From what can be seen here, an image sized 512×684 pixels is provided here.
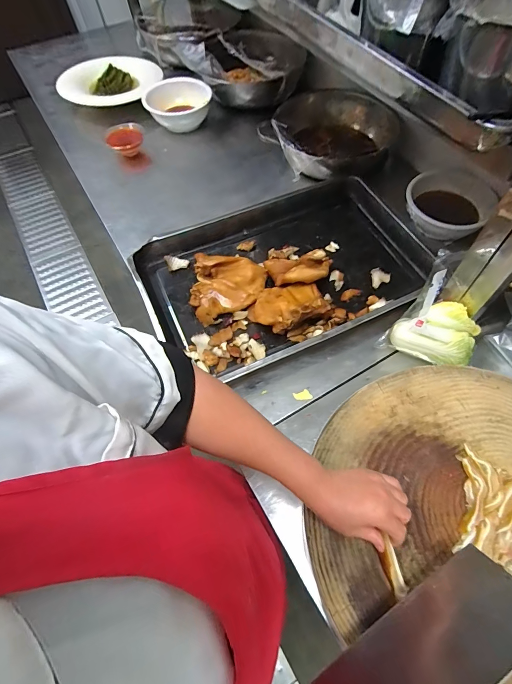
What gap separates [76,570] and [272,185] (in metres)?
0.938

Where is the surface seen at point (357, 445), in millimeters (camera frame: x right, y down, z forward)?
(155, 160, 463)

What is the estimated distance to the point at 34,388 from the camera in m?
0.167

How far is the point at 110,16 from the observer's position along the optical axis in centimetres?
177.5

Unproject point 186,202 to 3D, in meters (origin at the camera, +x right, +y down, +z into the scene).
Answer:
(-0.174, -0.349, 0.919)

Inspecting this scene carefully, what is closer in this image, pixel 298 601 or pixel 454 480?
pixel 454 480

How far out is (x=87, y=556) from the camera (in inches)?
5.72

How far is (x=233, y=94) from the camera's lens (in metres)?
1.115

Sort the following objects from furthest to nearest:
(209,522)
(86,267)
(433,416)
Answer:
1. (86,267)
2. (433,416)
3. (209,522)

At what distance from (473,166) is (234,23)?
38.05 inches

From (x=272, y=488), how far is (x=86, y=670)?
0.404m

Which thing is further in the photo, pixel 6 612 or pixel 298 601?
pixel 298 601

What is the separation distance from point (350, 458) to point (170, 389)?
296 millimetres

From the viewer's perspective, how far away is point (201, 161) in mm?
1089

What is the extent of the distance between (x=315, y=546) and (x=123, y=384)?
333mm

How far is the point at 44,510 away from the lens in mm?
148

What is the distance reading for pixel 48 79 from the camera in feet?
4.469

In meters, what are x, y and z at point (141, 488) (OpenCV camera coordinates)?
(-0.068, 0.090, 0.192)

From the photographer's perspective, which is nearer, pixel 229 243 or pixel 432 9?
pixel 432 9

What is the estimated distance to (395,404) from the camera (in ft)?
1.613

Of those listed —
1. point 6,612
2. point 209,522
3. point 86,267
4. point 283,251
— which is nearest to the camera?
point 6,612

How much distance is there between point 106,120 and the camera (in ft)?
4.104

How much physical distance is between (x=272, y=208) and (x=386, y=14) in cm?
41.6
